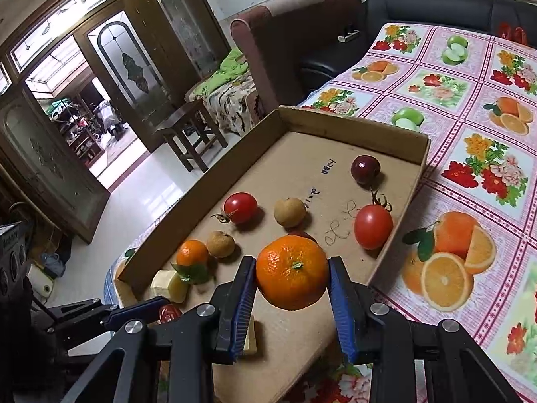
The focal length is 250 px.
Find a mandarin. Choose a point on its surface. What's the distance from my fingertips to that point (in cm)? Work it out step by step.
Where the fingertips would meet: at (292, 268), depth ≈ 12.9 cm
Mandarin: at (292, 272), depth ≈ 10.4 cm
Forward = object depth − fingertip depth = 10.4 − 12.9 = -2.5 cm
Right of the fingertips ≈ 0.0 cm
Down from the fingertips ≈ -0.5 cm
Straight-line distance = √(forward² + right² + down²) = √((-2.5)² + 0.0² + (-0.5)²) = 2.5 cm
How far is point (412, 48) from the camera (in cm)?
35.6
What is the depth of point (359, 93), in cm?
34.9
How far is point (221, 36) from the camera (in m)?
2.649
